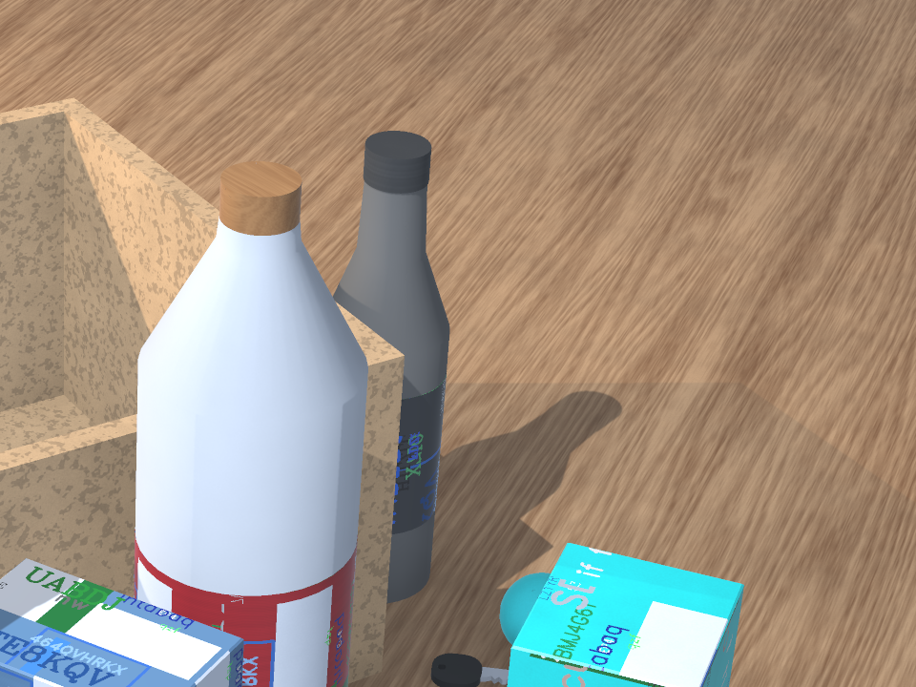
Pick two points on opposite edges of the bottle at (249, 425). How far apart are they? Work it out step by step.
Actual size ≈ 18.4 cm
Edges: (237, 635), (265, 162)
Size in pixels = sqrt((265 - 237)^2 + (635 - 162)^2) = 474 px
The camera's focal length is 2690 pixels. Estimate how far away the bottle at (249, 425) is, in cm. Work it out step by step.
Distance from the camera = focal length * actual size / size in pixels = 2690 * 18.4 / 474 = 104.4 cm
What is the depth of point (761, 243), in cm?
166.9
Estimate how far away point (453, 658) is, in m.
1.261
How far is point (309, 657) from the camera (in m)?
1.057
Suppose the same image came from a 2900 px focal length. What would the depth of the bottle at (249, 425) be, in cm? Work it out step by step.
Distance from the camera = focal length * actual size / size in pixels = 2900 * 18.4 / 474 = 112.6 cm
